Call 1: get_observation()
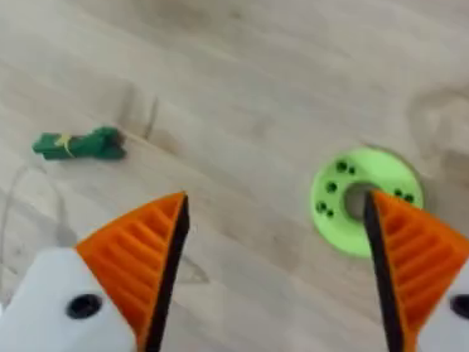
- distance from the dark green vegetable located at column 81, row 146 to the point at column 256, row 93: 0.186 m
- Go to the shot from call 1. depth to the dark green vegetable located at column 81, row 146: 0.470 m
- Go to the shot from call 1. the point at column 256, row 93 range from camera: 0.414 m
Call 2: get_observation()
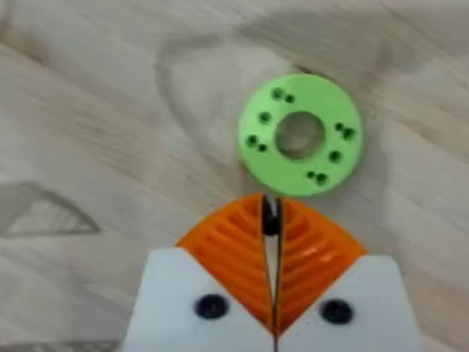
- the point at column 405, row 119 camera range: 0.338 m
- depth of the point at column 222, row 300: 0.143 m
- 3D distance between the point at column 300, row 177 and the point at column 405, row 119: 0.091 m
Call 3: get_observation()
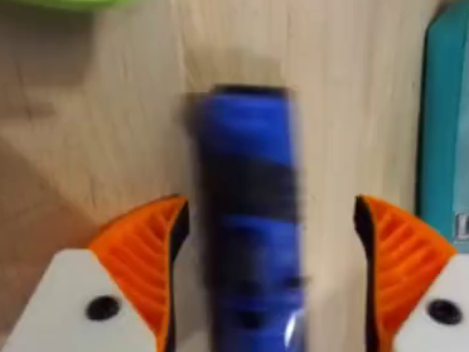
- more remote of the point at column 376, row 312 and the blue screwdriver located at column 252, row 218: the blue screwdriver located at column 252, row 218
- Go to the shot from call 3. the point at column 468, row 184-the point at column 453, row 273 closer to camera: the point at column 453, row 273
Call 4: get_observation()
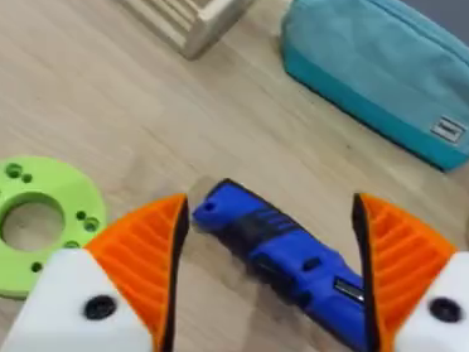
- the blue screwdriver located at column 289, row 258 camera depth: 0.319 m
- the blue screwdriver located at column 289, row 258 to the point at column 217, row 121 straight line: 0.133 m
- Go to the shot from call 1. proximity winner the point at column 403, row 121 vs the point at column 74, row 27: the point at column 403, row 121
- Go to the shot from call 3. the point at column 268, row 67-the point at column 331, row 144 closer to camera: the point at column 268, row 67
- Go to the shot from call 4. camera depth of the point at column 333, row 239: 0.385 m
